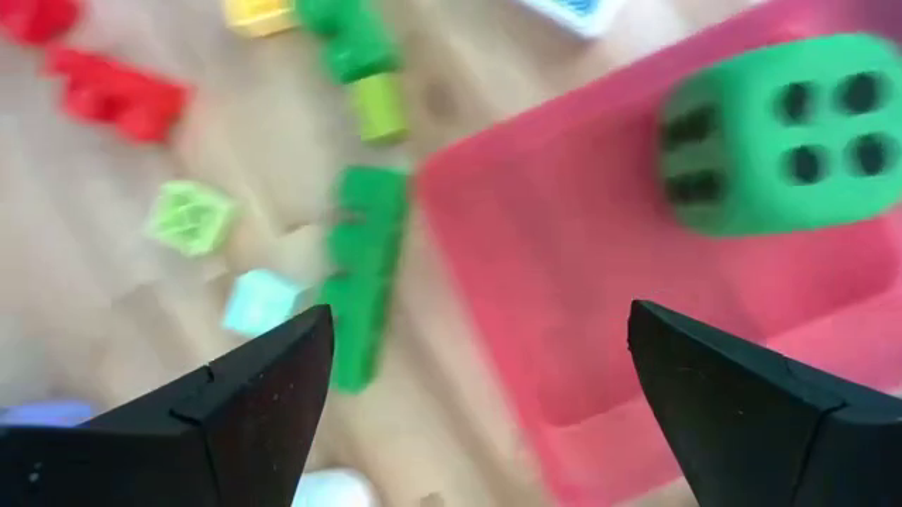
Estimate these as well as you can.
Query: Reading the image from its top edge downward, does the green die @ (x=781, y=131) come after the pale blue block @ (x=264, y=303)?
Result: no
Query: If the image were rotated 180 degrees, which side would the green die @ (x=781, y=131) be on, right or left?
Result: left
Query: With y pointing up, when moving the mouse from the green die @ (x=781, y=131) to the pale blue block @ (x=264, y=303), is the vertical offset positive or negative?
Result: negative
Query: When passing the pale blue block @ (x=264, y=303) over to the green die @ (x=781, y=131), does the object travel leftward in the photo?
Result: no
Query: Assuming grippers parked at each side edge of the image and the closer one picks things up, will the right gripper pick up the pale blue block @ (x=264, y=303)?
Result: no
